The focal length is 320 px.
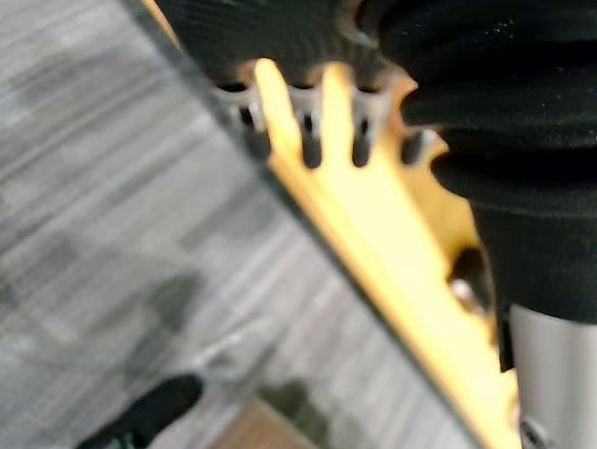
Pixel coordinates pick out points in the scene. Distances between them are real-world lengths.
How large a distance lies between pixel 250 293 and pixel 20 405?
0.332 meters

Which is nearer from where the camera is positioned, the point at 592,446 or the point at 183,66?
the point at 592,446

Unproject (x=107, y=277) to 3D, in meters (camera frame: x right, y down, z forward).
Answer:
(-0.283, 0.078, 0.506)

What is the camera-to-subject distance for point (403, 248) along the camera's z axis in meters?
0.485

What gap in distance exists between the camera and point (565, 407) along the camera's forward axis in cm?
8.6

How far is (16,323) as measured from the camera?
0.460m

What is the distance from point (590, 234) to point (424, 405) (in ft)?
3.117

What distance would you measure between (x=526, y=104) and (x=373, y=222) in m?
0.413

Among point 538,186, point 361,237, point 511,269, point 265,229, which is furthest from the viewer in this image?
point 265,229

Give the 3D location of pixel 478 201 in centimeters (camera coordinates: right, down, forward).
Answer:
(4.0, -0.5, 7.0)

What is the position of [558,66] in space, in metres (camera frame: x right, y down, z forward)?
(0.040, -0.024, 0.048)

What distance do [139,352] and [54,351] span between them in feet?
0.342

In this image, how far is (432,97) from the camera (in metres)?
0.064

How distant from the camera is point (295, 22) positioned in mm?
75

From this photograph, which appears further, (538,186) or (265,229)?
(265,229)

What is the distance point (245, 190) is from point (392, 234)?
0.274 metres

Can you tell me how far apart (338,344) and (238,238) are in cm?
31.1

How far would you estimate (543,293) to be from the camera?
7.4cm

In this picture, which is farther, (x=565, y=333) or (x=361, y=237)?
(x=361, y=237)

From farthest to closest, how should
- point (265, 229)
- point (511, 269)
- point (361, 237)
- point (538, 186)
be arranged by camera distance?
point (265, 229), point (361, 237), point (511, 269), point (538, 186)

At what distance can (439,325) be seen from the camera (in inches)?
20.74

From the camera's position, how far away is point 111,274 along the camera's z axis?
1.669ft

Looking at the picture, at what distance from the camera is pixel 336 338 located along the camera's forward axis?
0.677 meters
